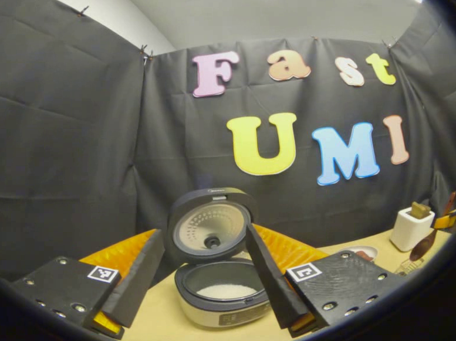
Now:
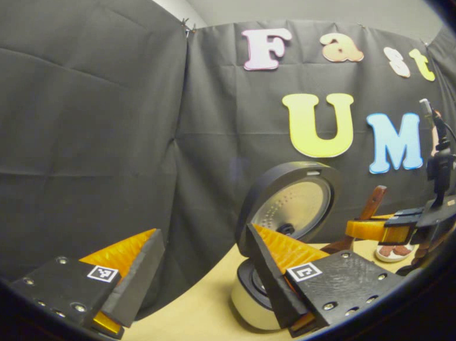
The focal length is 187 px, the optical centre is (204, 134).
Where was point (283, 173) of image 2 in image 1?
[188, 199]
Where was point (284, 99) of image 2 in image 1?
[229, 124]
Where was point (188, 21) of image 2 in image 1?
[147, 48]
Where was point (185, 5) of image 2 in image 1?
[147, 27]
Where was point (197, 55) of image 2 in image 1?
[152, 84]
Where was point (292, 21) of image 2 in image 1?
[242, 42]
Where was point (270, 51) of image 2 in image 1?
[218, 77]
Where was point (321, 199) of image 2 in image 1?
[242, 217]
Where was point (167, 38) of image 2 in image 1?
[124, 70]
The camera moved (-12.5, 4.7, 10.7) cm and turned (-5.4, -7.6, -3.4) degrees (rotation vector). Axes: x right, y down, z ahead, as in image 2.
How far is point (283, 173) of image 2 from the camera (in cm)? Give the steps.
Match in image 1: (188, 199)
Lens distortion: too large to triangulate
Depth: about 28.9 cm
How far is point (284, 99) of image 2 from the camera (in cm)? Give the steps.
Match in image 1: (229, 124)
Lens distortion: too large to triangulate
Depth: about 82.1 cm
